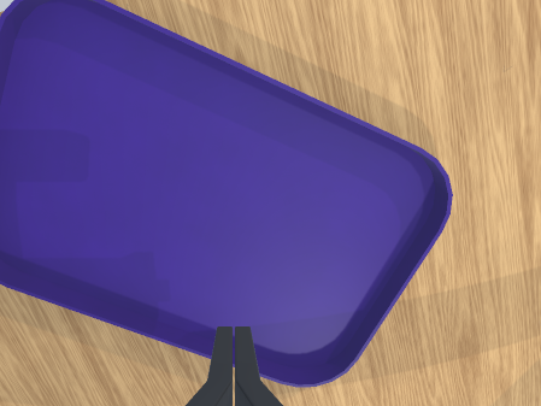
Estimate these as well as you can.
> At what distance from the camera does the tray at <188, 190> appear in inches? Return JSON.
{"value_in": 10.4}
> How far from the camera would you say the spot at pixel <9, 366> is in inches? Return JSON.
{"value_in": 11.9}
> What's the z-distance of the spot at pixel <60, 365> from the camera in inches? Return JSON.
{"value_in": 12.0}
